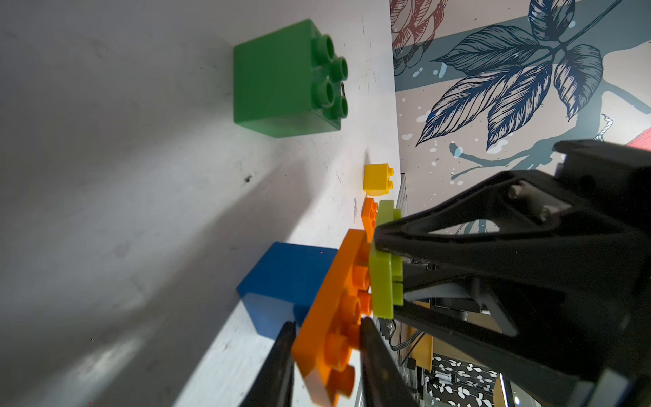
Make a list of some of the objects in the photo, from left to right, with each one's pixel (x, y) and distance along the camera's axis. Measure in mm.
1. blue toy brick: [282, 286], 98 mm
2. yellow toy brick: [377, 182], 280 mm

